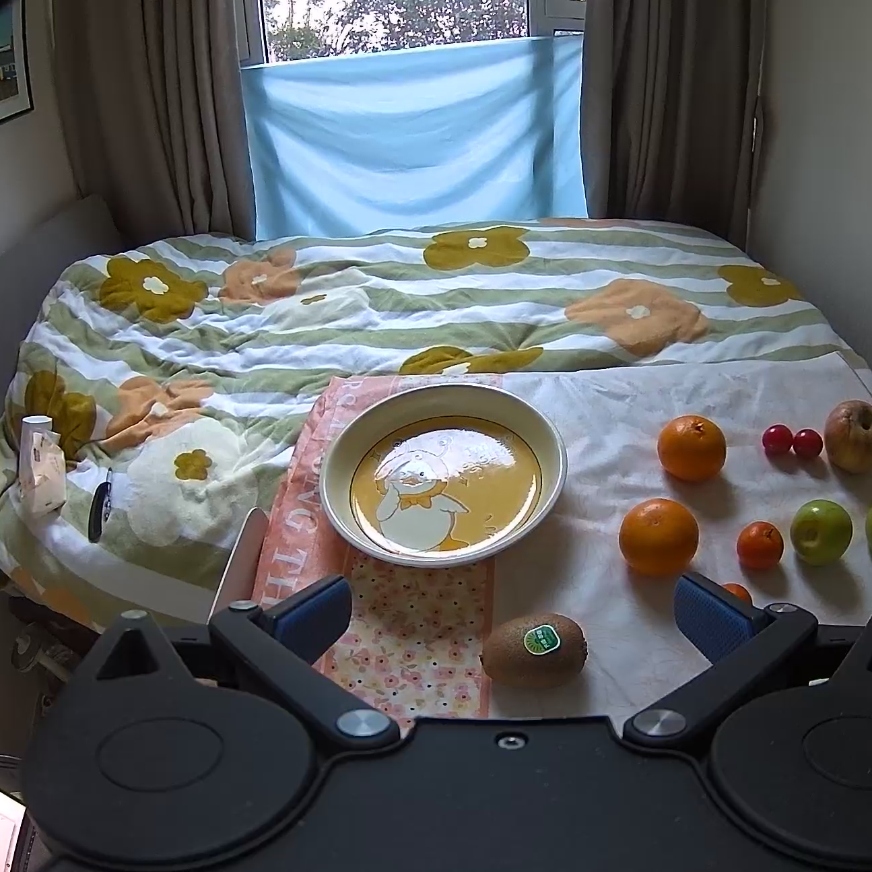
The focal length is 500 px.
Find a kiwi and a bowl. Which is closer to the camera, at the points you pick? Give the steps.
Kiwi: pixel (539, 651), depth ≈ 28.3 cm
Bowl: pixel (445, 475), depth ≈ 42.2 cm
Comparison: 28.3 < 42.2
Answer: kiwi
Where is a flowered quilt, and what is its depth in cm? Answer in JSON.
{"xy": [179, 362], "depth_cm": 90.0}
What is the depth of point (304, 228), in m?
1.49
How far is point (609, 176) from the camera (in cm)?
139.8
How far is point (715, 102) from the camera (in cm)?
115.1
